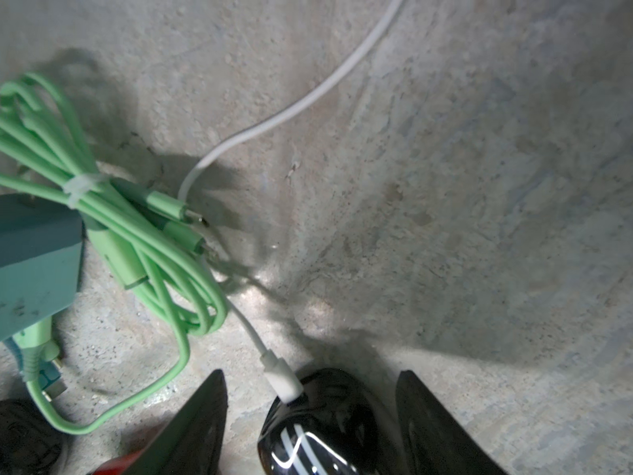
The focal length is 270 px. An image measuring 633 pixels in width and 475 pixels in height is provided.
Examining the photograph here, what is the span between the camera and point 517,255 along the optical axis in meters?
0.10

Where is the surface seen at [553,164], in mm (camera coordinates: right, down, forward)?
(78, -23, 91)

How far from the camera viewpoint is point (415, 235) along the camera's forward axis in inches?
4.03

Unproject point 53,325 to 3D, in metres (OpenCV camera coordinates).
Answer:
(-0.140, 0.044, 0.137)

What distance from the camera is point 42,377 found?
13.0 centimetres

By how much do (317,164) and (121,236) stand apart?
72mm

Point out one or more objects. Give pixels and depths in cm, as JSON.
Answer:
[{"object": "black shaver", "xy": [315, 428], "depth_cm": 9.6}, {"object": "stiff white plug", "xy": [282, 380], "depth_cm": 10.7}]

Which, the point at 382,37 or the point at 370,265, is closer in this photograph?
the point at 382,37

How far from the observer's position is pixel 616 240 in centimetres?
9.5

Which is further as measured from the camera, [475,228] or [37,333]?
[37,333]

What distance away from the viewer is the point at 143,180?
108 mm

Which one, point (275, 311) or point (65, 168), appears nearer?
point (65, 168)

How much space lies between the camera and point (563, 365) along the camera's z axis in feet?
0.36

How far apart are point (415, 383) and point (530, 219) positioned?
0.218 feet

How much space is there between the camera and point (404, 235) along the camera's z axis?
103 millimetres

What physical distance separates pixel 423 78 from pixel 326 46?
0.109 feet

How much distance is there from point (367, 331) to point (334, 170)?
0.213ft

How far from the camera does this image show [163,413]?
0.14m
